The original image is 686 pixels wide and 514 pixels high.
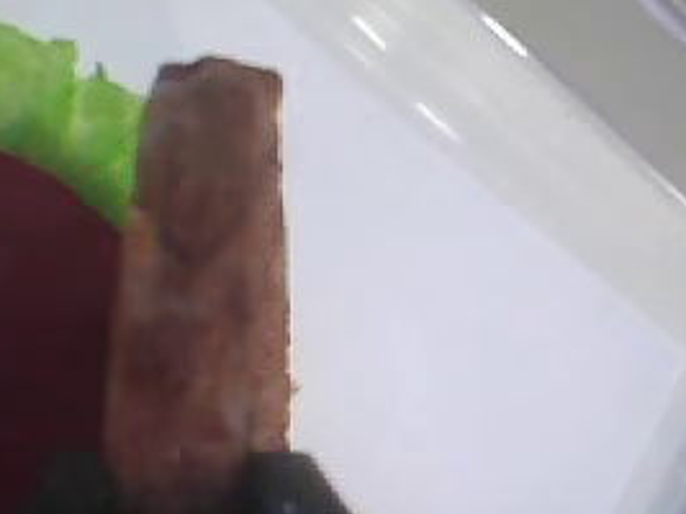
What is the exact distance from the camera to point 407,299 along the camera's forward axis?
0.821ft

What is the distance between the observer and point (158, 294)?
0.11m

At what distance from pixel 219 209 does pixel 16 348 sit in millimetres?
74

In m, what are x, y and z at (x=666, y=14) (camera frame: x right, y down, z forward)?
(0.060, -0.046, 0.249)

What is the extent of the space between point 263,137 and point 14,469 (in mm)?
81

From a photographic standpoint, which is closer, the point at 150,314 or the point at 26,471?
the point at 150,314

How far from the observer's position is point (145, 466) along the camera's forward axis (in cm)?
10.9

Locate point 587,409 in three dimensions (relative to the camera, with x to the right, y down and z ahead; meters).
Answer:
(0.051, 0.032, 0.272)

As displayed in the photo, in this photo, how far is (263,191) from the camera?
0.388 feet

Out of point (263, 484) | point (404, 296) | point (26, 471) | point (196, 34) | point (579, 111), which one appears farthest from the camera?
point (579, 111)

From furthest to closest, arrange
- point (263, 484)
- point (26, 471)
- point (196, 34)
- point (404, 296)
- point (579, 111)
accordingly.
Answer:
point (579, 111), point (404, 296), point (196, 34), point (26, 471), point (263, 484)

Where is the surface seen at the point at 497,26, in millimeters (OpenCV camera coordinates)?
(31, -47, 263)

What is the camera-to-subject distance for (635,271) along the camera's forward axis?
0.28m

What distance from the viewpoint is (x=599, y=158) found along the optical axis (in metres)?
0.28

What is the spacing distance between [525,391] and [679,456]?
0.04m

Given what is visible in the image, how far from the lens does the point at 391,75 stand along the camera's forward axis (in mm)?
250

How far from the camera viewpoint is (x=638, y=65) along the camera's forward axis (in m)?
0.26

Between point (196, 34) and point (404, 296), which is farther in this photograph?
point (404, 296)

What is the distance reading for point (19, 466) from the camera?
0.580ft

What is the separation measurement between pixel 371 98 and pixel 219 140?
13.4cm

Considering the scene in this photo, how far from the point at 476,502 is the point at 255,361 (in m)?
0.15

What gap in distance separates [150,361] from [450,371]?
15.0 centimetres
